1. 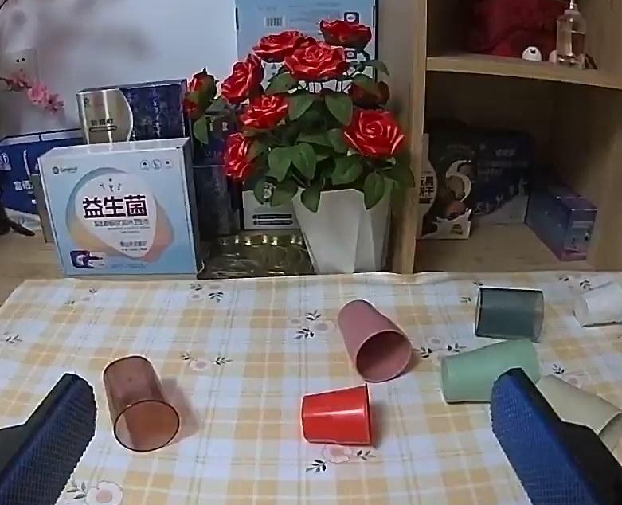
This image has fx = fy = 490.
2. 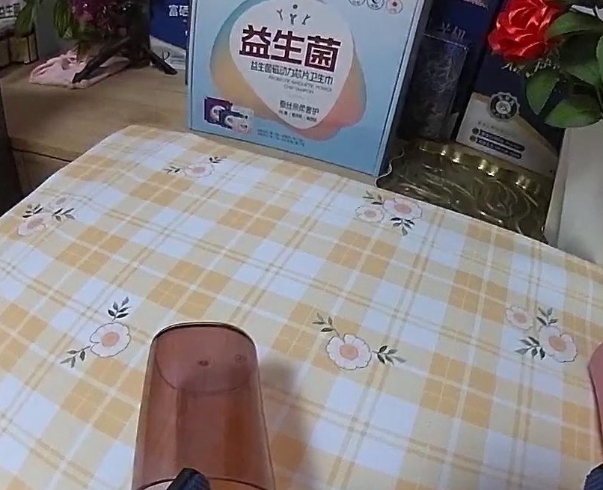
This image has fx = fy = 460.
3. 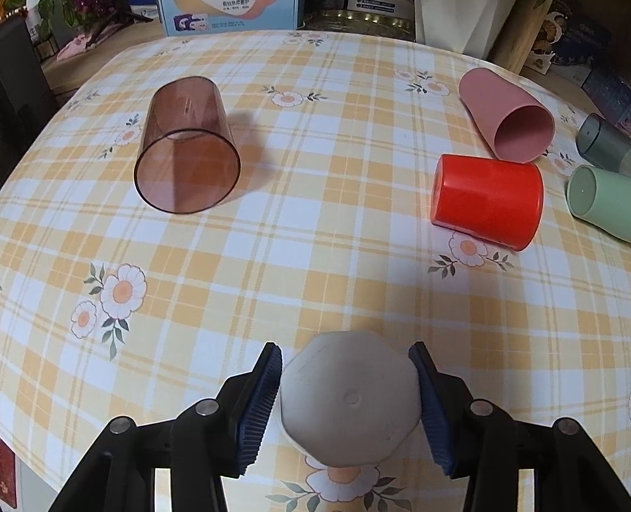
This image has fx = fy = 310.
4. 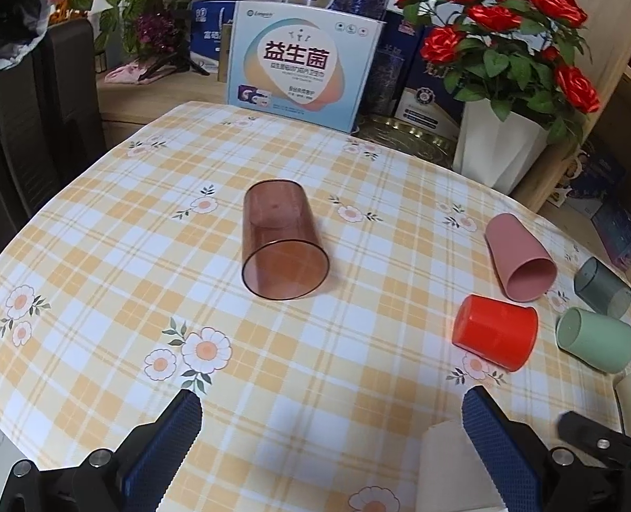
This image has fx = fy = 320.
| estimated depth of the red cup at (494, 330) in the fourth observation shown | 9.4 inches. |
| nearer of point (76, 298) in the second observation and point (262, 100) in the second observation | Point (76, 298) in the second observation. |
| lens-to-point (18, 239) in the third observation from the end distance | 14.7 inches. |
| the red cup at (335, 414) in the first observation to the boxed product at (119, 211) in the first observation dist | 21.7 inches. |
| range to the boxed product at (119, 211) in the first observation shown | 31.9 inches. |
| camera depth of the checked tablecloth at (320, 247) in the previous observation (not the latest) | 7.8 inches. |
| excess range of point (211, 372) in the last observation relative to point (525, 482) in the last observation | 6.6 inches. |
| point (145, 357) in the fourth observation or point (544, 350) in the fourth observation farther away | Point (544, 350) in the fourth observation. |
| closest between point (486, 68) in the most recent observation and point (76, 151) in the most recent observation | Point (486, 68) in the most recent observation. |
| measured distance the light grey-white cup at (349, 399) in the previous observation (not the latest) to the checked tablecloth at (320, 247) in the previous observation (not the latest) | 4.7 inches. |
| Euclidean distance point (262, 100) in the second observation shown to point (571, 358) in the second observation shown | 17.5 inches. |
